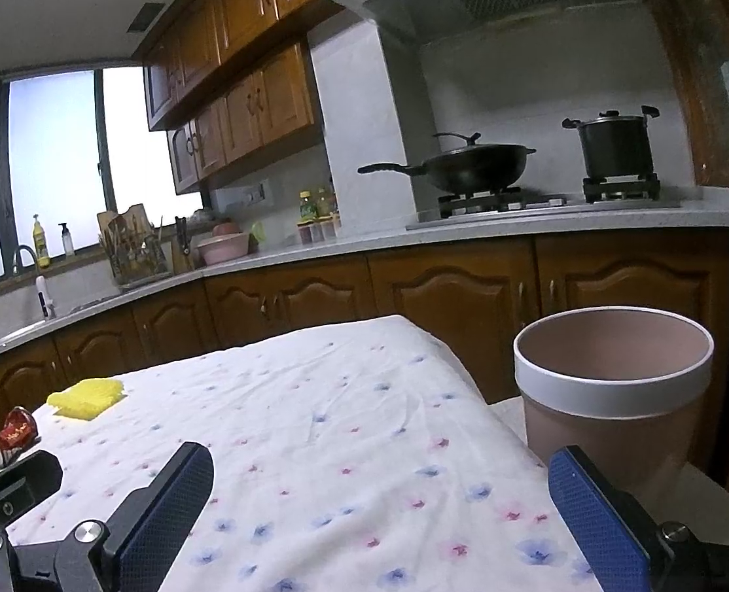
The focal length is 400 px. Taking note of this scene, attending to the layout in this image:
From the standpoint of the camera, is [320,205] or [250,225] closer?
[320,205]

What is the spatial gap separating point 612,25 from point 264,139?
1430mm

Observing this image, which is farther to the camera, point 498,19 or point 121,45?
point 121,45

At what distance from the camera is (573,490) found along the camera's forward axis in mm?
85

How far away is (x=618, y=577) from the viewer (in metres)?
0.057

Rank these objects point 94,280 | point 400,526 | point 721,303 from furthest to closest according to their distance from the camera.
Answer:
point 94,280
point 721,303
point 400,526

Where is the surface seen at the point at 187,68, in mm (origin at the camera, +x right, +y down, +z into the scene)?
(-889, -1162, 1657)

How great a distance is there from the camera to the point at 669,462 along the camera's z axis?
0.837 ft

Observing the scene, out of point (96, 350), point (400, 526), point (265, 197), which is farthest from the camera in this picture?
point (265, 197)

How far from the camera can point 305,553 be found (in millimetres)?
185

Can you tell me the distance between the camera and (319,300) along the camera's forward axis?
1.256m

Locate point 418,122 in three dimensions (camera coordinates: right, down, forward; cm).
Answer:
(18.8, -62.6, 134.8)

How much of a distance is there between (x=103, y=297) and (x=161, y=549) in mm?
2050

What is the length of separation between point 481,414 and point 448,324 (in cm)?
70.6

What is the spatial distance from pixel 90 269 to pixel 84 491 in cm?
181.2

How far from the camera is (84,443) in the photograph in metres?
0.369

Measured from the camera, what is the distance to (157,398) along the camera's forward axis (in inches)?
19.14

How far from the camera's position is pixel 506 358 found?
91.6cm

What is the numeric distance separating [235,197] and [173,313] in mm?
1003

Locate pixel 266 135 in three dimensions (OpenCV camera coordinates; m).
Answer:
(-0.420, -0.691, 1.594)

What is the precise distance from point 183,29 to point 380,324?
2015 millimetres

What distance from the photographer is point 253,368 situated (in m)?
0.531

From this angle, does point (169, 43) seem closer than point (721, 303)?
No
